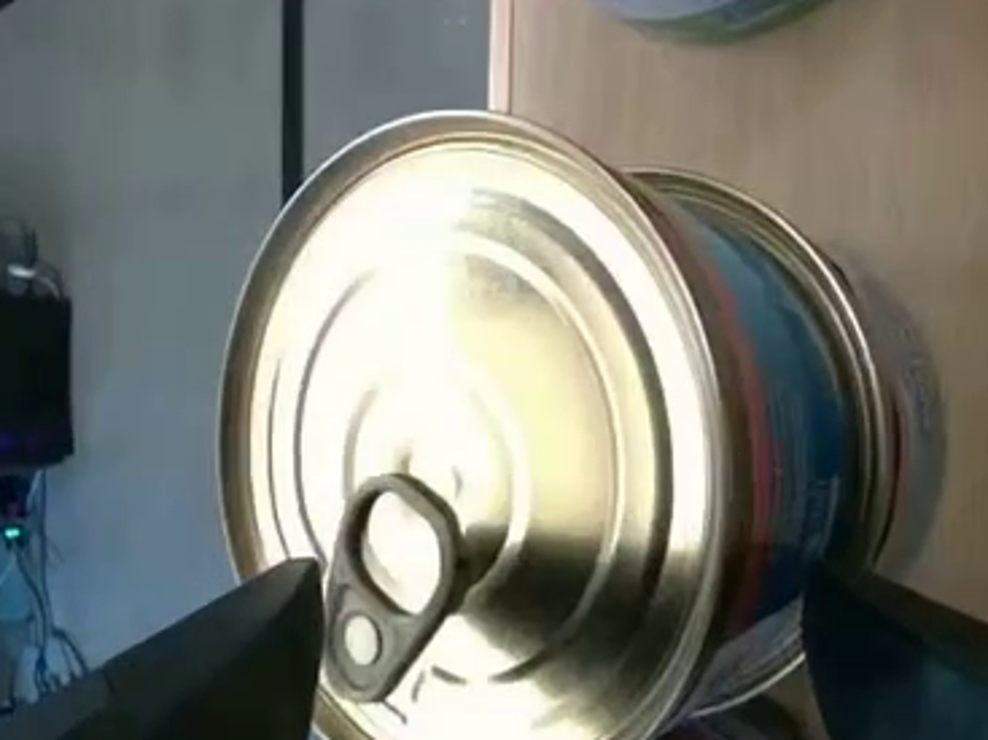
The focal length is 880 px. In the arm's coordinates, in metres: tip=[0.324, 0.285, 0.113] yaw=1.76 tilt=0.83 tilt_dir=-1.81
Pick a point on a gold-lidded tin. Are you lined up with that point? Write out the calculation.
Gold-lidded tin: pixel (488, 472)
Spot straight below the gripper: (574, 603)
Gap right in the picture ≈ -0.003 m
Gap up in the picture ≈ 0.017 m
Picture right, in the arm's axes = (cos(yaw), sin(yaw)) = (cos(1.76), sin(1.76)) = (-0.188, 0.982)
Picture up, in the arm's axes = (-sin(yaw), cos(yaw)) = (-0.982, -0.188)
Move = gap right × picture right + gap up × picture up = -0.003 × (-0.188, 0.982) + 0.017 × (-0.982, -0.188) = (-0.016, -0.006) m
Goal = tip + move = (0.324, 0.285) + (-0.016, -0.006) = (0.308, 0.279) m
Length of the move = √((-0.016)² + (-0.006)²) = 0.017 m
Lined up (within 0.02 m)? 0.017 < 0.02, so yes
